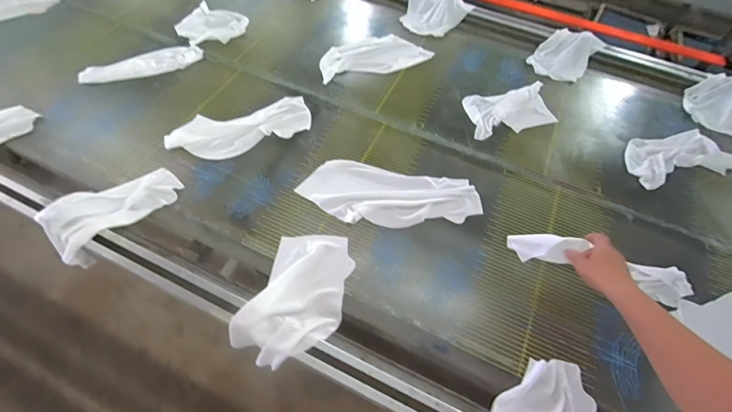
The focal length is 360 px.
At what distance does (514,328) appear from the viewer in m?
0.758

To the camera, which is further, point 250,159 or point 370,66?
point 370,66

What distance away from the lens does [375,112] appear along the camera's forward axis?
3.443ft

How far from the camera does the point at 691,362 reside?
1.685 ft

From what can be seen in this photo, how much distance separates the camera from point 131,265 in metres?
0.753

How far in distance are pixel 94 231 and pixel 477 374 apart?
0.862 meters

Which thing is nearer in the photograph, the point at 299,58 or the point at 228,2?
the point at 299,58

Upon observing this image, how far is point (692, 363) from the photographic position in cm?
51.3

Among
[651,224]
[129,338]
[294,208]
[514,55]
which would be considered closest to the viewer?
[294,208]

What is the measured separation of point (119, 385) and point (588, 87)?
1999 millimetres

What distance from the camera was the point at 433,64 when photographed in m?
1.202

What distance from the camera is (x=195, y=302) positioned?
2.317 feet

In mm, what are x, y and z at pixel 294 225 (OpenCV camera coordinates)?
(-169, 47, 843)

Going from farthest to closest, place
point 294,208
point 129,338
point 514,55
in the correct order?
point 129,338
point 514,55
point 294,208

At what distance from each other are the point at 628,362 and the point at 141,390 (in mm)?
1546

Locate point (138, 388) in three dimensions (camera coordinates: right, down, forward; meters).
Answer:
(-0.849, 0.681, 1.333)

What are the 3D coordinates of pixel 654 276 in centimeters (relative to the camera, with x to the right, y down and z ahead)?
(67.4, 16.4, 83.6)

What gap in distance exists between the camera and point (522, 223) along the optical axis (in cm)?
90.3

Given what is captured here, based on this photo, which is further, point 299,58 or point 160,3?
point 160,3

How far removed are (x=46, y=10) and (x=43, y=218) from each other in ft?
3.236

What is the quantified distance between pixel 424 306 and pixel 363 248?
182mm

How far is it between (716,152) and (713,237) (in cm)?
38.1

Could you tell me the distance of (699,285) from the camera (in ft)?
2.817
